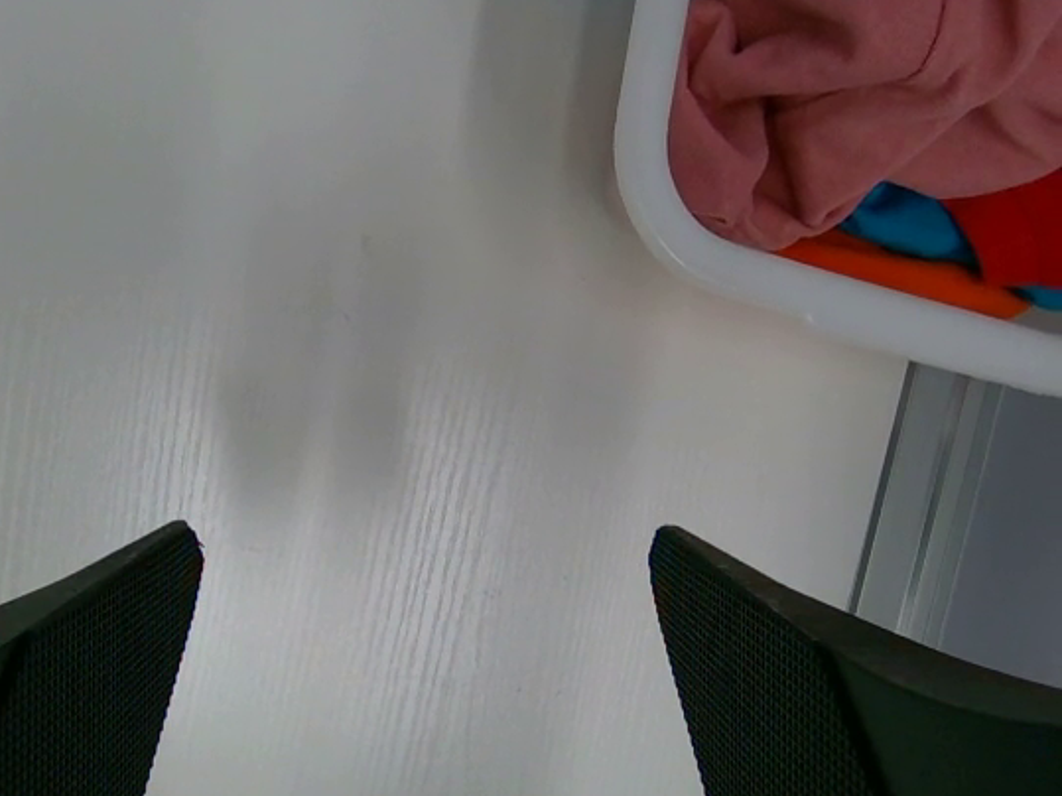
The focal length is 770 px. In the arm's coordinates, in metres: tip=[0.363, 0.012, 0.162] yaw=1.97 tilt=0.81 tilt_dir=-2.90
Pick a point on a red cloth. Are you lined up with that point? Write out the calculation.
Red cloth: pixel (1011, 225)
Where the gripper would land if it went straight down: (365, 466)
Error right in the picture: about 0.194 m
Error up in the picture: about 0.081 m
Picture right, in the arm's axes = (cos(yaw), sin(yaw)) = (cos(1.97), sin(1.97)) = (-0.389, 0.921)
Picture up, in the arm's axes = (-sin(yaw), cos(yaw)) = (-0.921, -0.389)
Move = error right * picture right + error up * picture up = 0.194 * (-0.389, 0.921) + 0.081 * (-0.921, -0.389) = (-0.150, 0.147) m
Target = tip + move = (0.363, 0.012) + (-0.150, 0.147) = (0.213, 0.159) m
Distance to move = sqrt((-0.150)^2 + 0.147^2) = 0.210 m
Lined up (within 0.02 m)? 0.210 >= 0.02, so no
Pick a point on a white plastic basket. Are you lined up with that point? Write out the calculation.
White plastic basket: pixel (889, 320)
Where the gripper would land if it went straight down: (365, 466)
Error right in the picture: about 0.138 m
Error up in the picture: about 0.049 m
Picture right, in the arm's axes = (cos(yaw), sin(yaw)) = (cos(1.97), sin(1.97)) = (-0.389, 0.921)
Picture up, in the arm's axes = (-sin(yaw), cos(yaw)) = (-0.921, -0.389)
Move = error right * picture right + error up * picture up = 0.138 * (-0.389, 0.921) + 0.049 * (-0.921, -0.389) = (-0.099, 0.108) m
Target = tip + move = (0.363, 0.012) + (-0.099, 0.108) = (0.264, 0.120) m
Distance to move = sqrt((-0.099)^2 + 0.108^2) = 0.147 m
Lined up (within 0.02 m)? 0.147 >= 0.02, so no
